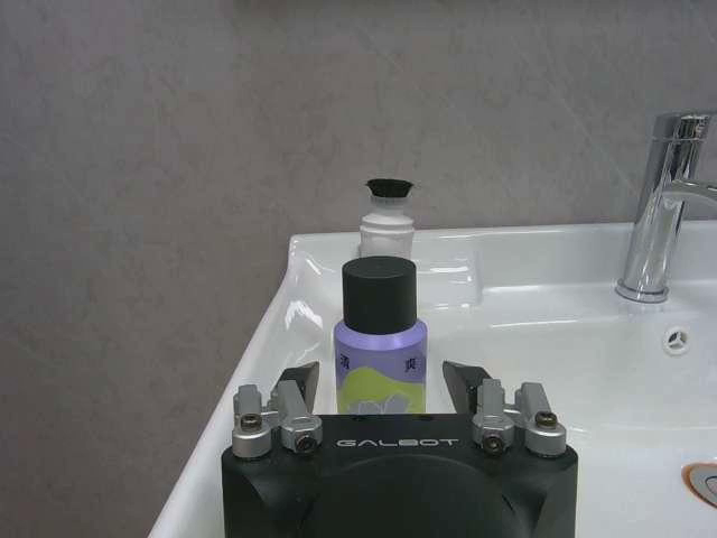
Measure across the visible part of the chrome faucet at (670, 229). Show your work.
True size ≈ 19.1 cm
Opposite edges: (653, 301), (698, 111)
Size in the image = √((698 − 653)² + (301 − 111)²) = 195 px
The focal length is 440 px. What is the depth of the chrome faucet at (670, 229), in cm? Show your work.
Distance from the camera = focal length × true size / size in the image = 440 × 19.1 / 195 = 43.1 cm
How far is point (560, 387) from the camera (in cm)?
43.9
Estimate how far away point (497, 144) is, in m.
0.503
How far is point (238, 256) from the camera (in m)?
0.538
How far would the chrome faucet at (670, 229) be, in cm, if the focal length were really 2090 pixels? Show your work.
Distance from the camera = focal length × true size / size in the image = 2090 × 19.1 / 195 = 204.7 cm
